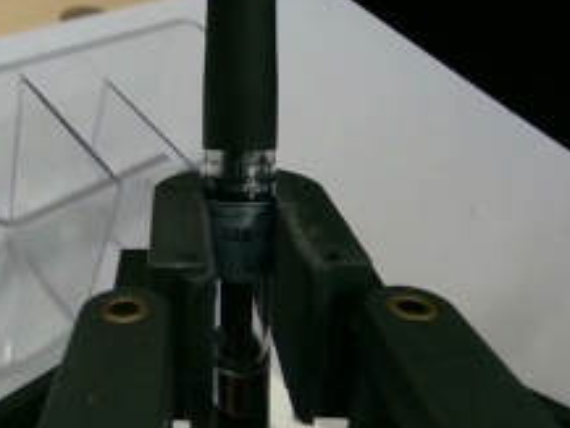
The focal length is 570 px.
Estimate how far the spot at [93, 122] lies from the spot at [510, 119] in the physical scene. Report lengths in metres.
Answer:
0.393
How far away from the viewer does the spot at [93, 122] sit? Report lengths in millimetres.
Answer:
238
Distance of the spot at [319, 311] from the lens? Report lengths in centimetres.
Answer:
7.8
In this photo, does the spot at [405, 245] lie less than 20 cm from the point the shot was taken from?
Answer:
no
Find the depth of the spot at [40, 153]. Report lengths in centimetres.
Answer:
23.3
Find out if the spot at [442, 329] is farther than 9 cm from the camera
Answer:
no
